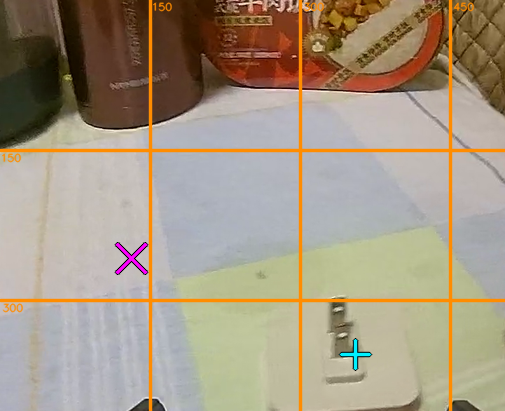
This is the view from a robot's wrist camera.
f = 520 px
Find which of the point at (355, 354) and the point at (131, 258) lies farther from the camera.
Checking the point at (355, 354) against the point at (131, 258), the farther from the camera turns out to be the point at (131, 258).
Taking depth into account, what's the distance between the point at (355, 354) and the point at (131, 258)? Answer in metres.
The point at (131, 258) lies at a distance from the point at (355, 354) of about 0.147 m.
